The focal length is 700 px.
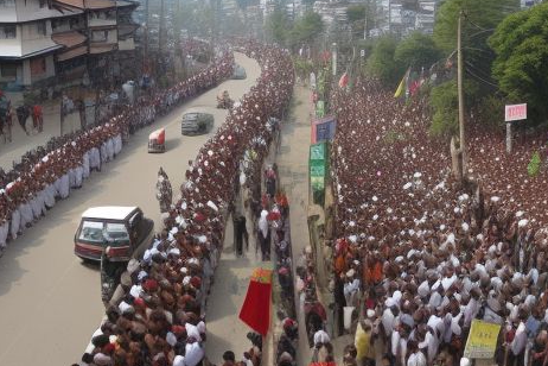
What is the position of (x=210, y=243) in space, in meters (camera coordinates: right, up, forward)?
(-1.18, -1.11, 13.35)

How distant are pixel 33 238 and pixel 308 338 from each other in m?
8.03

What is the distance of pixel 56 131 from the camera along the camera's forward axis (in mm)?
28957

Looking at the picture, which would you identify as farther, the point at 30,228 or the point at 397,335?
the point at 30,228

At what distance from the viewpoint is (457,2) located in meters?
32.6

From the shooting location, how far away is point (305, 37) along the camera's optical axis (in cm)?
7091

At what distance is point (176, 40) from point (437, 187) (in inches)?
2234

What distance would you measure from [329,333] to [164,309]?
3.01 metres

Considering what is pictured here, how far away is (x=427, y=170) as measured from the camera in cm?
2019

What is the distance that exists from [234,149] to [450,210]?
23.2 feet

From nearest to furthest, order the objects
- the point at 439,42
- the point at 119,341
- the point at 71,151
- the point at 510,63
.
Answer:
the point at 119,341
the point at 71,151
the point at 510,63
the point at 439,42

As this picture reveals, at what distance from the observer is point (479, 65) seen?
3268 centimetres

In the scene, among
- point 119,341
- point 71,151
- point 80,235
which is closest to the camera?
point 119,341

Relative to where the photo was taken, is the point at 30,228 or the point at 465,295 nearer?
the point at 465,295

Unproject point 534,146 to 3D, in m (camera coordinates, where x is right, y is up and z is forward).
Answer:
(8.51, 1.17, 22.48)

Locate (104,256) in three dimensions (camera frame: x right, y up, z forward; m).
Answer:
(-2.98, -1.28, 12.76)

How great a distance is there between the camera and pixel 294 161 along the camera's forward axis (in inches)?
1012

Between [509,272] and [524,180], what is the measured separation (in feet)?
22.0

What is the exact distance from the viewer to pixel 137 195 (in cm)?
1983

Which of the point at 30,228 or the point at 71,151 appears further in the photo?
the point at 71,151

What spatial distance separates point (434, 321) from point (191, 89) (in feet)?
108

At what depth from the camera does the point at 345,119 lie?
2802 cm

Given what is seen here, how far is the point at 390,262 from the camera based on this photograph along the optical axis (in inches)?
471
